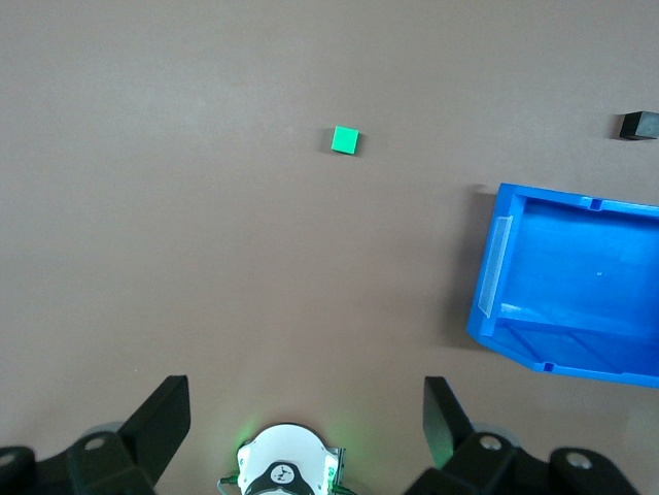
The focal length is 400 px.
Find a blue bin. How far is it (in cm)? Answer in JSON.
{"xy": [566, 301], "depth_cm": 66.5}
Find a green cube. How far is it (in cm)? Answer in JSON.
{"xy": [344, 143], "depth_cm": 59.6}
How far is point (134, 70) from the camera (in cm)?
61.6
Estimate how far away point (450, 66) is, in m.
0.60
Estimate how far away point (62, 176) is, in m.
0.65
